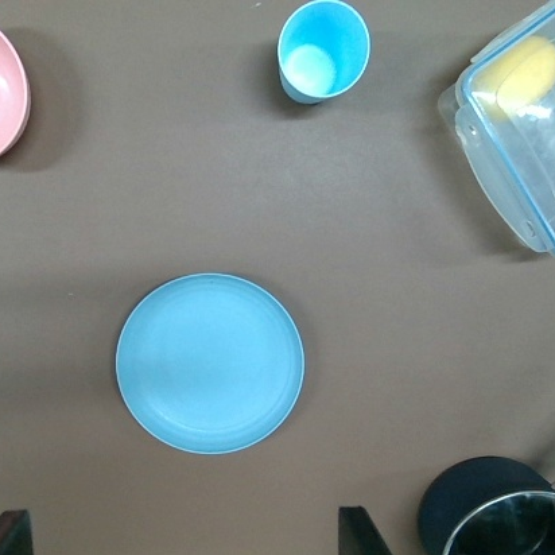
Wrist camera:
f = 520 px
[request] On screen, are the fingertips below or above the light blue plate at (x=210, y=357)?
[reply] Below.
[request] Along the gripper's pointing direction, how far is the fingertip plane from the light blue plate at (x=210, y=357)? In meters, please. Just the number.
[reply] 0.409
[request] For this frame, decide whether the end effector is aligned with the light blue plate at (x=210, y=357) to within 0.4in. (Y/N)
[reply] N.
